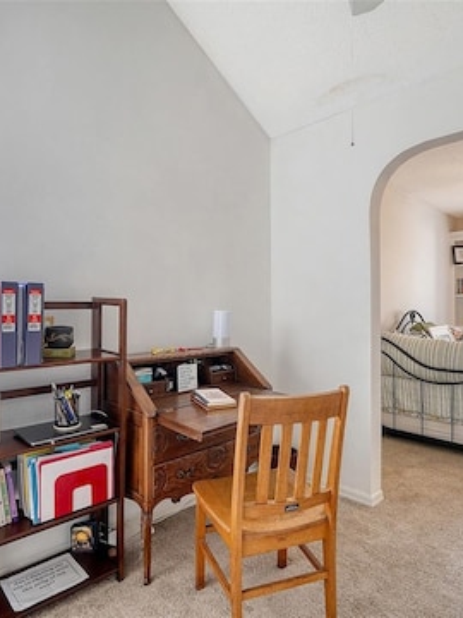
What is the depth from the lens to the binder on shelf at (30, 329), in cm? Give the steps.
Edge pixels: (32, 282), (31, 365)
Physical span across the line of sight ≈ 31.5 cm
Span in the image = √((32 - 31)² + (365 - 282)²) = 83 px
Focal length ≈ 400 px
Distance from the camera = focal length × physical span / span in the image = 400 × 31.5 / 83 = 151.8 cm
